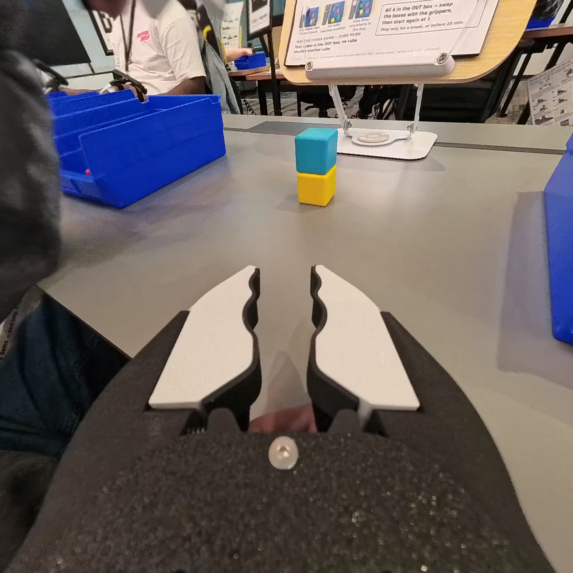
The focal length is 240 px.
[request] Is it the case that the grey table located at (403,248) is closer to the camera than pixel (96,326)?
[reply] No
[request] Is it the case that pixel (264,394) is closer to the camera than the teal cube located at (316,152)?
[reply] Yes
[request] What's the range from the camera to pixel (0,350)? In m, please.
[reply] It's about 0.429m away.
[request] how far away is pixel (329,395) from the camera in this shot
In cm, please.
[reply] That's 7.0cm.
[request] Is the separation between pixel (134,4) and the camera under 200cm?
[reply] Yes
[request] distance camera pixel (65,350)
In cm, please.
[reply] The depth is 30.7cm.
